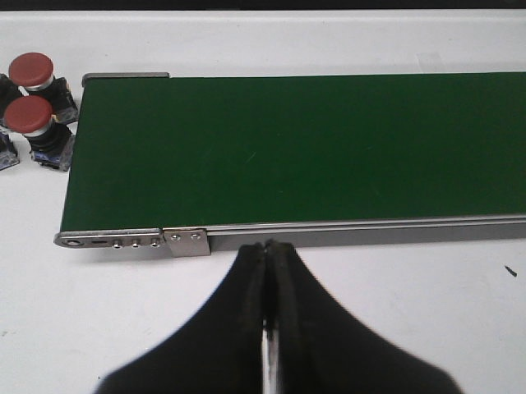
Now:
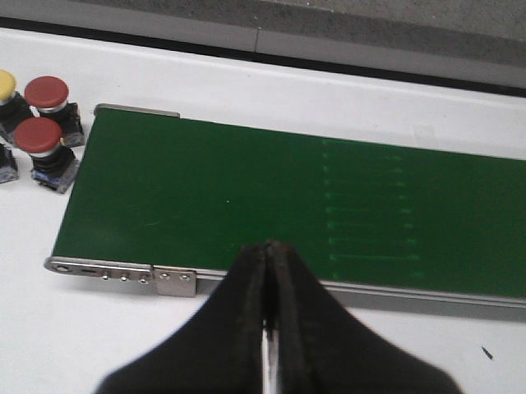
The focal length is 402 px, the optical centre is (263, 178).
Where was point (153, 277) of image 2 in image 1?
[164, 240]
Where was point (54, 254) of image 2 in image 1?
[63, 230]
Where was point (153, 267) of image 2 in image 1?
[162, 230]
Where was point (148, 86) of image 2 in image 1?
[135, 51]
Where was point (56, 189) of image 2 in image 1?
[58, 167]
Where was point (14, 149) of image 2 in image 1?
[11, 133]
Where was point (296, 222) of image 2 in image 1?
[302, 168]
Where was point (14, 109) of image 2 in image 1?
[2, 92]
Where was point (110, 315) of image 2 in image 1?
[130, 283]
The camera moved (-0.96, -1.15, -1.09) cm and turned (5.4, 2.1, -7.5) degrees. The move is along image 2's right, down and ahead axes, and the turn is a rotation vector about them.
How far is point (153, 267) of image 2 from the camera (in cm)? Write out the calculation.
Same point in image 1: (162, 230)
Lens distortion: small
With the camera's turn undone = (162, 230) rotated by (-5.4, -2.1, 7.5) degrees = (136, 255)
Shift in x = 136 - 153 = -17 px
Pixels from centre = 136 - 263 = -127 px
Depth = (focal length · move right - pixels from centre · move ahead) / shift = (402 · (-0.96) - (-127) · (-1.09)) / (-17) = (-385.92 - 138.43) / (-17) = -524.35 / (-17) = 30.8 cm
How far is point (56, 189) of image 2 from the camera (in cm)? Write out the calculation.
Same point in image 1: (58, 167)
Lens distortion: small
With the camera's turn undone = (58, 167) rotated by (-5.4, -2.1, 7.5) degrees = (40, 177)
Shift in x = 40 - 56 = -16 px
Pixels from centre = 40 - 263 = -223 px
Depth = (focal length · move right - pixels from centre · move ahead) / shift = (402 · (-0.96) - (-223) · (-1.09)) / (-16) = (-385.92 - 243.07) / (-16) = -628.99 / (-16) = 39.3 cm
